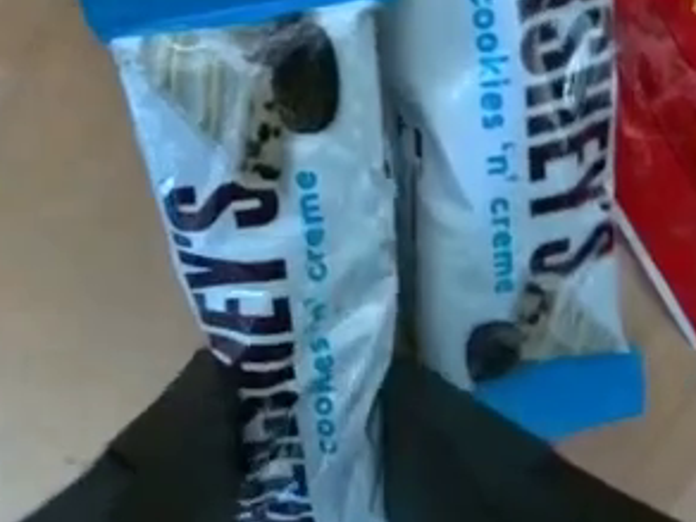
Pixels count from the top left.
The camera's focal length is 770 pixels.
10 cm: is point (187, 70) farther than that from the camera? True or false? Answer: false
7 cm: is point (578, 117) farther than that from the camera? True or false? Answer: true
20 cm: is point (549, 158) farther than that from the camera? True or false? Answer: false
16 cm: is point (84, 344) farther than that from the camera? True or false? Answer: false
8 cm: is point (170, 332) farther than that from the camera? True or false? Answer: true
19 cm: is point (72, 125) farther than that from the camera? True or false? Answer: false
